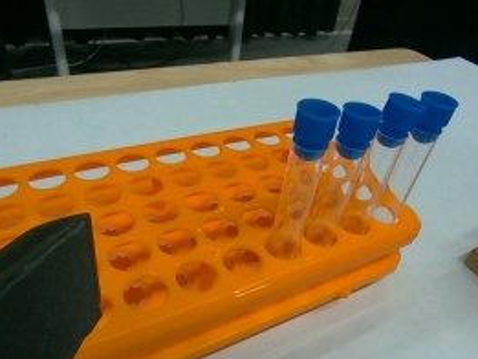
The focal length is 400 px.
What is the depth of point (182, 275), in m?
0.176
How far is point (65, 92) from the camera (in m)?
0.410
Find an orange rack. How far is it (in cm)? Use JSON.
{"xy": [178, 196], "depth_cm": 20.9}
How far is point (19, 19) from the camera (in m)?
1.800
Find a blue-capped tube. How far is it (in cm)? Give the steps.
Position in the image: (317, 112)
Endpoints: (283, 175), (317, 183)
Size in pixels = sqrt((317 - 283)**2 + (183 - 175)**2) = 35 px
Actual size ~ 1.4 cm
Distance from the camera = focal length * actual size / size in pixels = 400 * 1.4 / 35 = 16.0 cm
